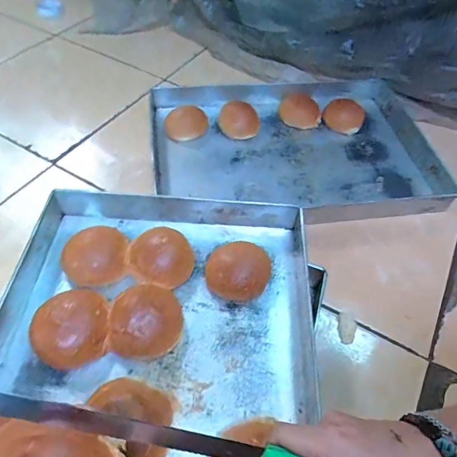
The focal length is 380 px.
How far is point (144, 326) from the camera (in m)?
0.504
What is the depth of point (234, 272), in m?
0.553
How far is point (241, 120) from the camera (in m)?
0.885
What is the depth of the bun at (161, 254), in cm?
59.0
